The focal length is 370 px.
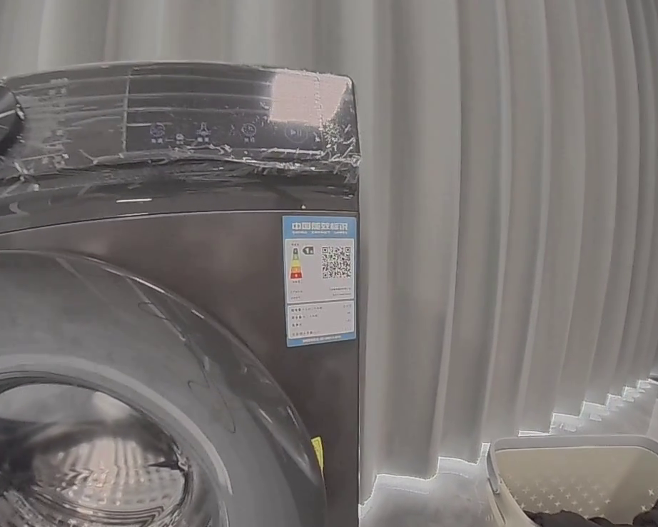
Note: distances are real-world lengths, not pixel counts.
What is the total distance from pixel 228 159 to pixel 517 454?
2.153 feet

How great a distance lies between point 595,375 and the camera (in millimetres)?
1311

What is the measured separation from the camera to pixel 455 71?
0.862 m

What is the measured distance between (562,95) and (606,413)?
4.338ft

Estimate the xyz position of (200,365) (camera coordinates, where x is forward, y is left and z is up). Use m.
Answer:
(0.250, 0.093, -0.069)

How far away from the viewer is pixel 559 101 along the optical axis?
1.076m

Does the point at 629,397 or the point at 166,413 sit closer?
the point at 166,413

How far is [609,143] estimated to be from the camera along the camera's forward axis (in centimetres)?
118.6

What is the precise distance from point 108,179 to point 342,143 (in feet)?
0.597

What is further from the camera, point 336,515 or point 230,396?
point 336,515

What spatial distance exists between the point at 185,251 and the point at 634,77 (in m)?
1.854

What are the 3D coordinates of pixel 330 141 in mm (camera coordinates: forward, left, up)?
(310, 0, 101)

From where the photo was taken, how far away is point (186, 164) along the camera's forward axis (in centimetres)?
27.1

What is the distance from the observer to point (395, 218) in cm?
91.9

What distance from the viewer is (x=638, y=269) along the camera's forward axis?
1359mm

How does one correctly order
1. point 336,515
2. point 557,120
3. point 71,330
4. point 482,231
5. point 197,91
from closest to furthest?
1. point 71,330
2. point 197,91
3. point 336,515
4. point 482,231
5. point 557,120

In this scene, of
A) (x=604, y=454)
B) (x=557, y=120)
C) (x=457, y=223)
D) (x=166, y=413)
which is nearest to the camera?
(x=166, y=413)

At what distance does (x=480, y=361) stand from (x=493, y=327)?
10.9cm

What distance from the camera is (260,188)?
0.976 ft

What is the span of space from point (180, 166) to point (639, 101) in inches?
74.62

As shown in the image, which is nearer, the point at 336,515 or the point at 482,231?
the point at 336,515

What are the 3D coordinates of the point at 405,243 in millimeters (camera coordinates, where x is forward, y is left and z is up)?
(917, -186, 52)

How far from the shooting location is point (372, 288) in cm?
81.5
